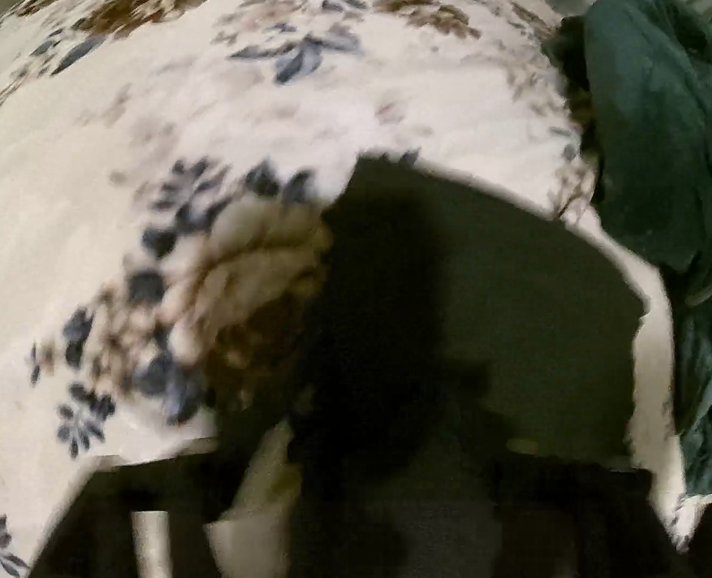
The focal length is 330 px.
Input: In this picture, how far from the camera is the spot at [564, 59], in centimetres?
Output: 31.9 centimetres
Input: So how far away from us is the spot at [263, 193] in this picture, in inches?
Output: 6.8 inches
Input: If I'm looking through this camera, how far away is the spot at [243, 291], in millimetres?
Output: 157 millimetres
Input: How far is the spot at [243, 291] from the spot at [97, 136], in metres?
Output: 0.151 metres
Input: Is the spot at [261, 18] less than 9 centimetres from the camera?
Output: no
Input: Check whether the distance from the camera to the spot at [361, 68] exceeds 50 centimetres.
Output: no
